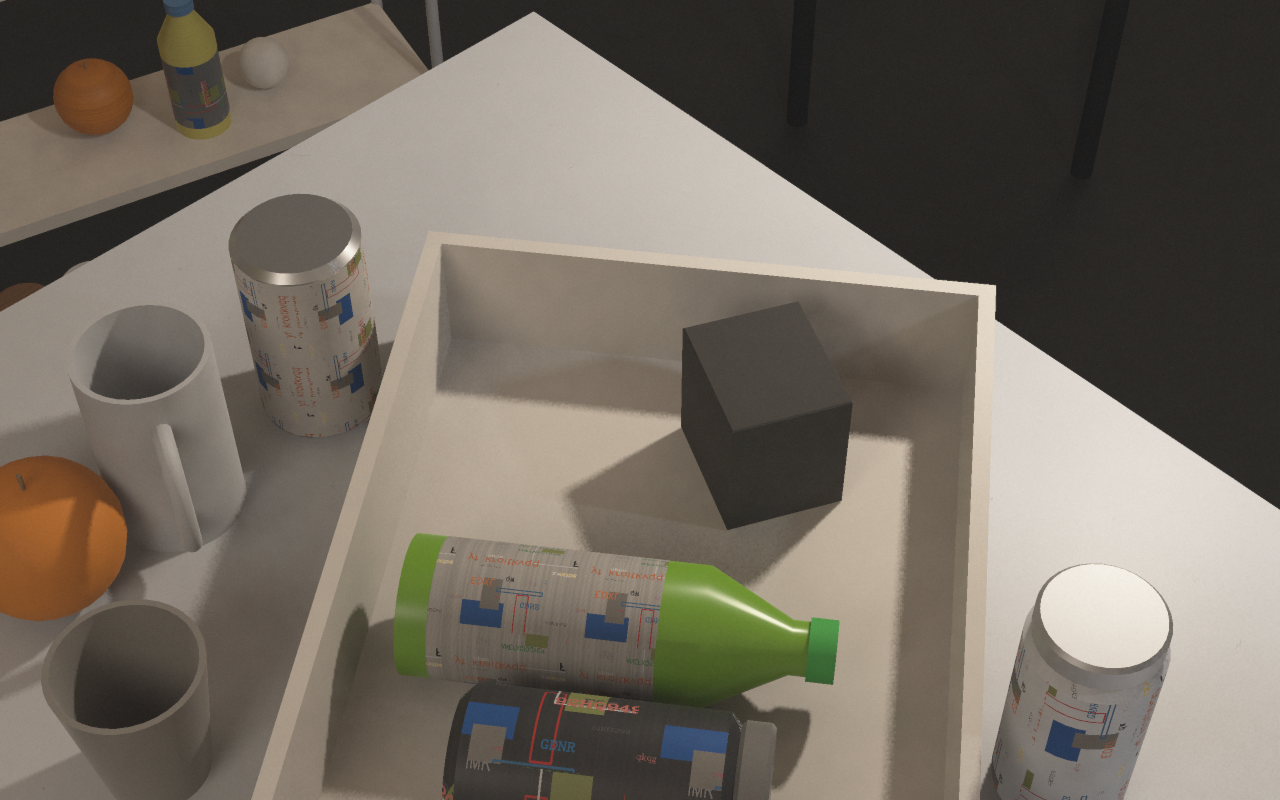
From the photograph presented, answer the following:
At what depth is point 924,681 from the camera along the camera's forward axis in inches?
37.18

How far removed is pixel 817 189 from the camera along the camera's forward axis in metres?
2.553

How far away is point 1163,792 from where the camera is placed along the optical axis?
0.907 meters

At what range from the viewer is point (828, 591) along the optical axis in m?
0.980

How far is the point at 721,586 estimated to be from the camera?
0.904 m

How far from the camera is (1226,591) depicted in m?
0.983

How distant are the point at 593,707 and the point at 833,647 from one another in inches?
4.72

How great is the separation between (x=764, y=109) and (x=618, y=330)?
163.5 cm

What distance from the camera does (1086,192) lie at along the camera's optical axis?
2.547 metres

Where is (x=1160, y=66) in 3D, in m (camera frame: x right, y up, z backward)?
(0.717, 0.460, -2.719)

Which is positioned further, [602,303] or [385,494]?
[602,303]

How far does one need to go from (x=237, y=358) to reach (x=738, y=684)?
0.362 m

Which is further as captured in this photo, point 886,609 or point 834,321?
point 834,321

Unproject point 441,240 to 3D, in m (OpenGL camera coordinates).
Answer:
(-0.105, 0.085, -1.046)

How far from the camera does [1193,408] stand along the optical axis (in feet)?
7.534

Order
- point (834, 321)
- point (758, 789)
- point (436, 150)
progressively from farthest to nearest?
1. point (436, 150)
2. point (834, 321)
3. point (758, 789)

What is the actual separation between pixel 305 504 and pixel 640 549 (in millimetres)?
177
